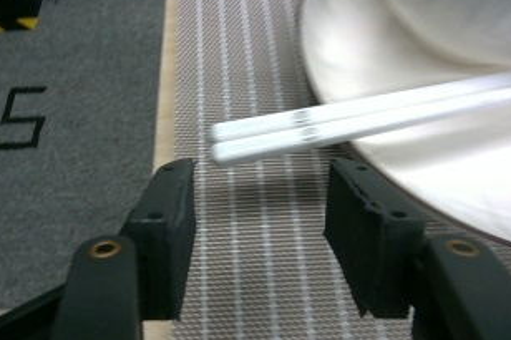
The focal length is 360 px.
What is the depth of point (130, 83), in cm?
100.9
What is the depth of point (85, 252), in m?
0.067
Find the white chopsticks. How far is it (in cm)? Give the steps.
Pixel: (380, 115)
Edge pixels: (396, 92), (402, 127)
Span in the image = √((402 − 396)² + (127 − 92)²) = 36 px
Actual span ≈ 1.3 cm
Distance = focal length × actual span / span in the image = 360 × 1.3 / 36 = 13.0 cm
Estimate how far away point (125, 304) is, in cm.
5.6
